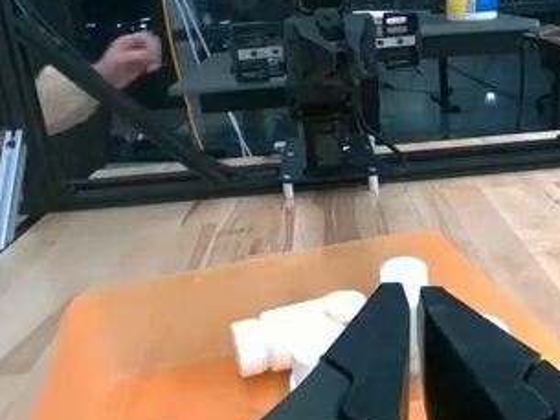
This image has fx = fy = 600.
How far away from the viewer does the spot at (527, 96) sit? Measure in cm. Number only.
322.2
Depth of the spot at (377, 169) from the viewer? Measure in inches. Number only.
29.8
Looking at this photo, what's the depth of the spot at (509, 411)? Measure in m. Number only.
0.060
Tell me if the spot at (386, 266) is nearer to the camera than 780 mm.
Yes
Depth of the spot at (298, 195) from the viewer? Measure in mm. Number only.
751
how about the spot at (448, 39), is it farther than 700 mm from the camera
Yes
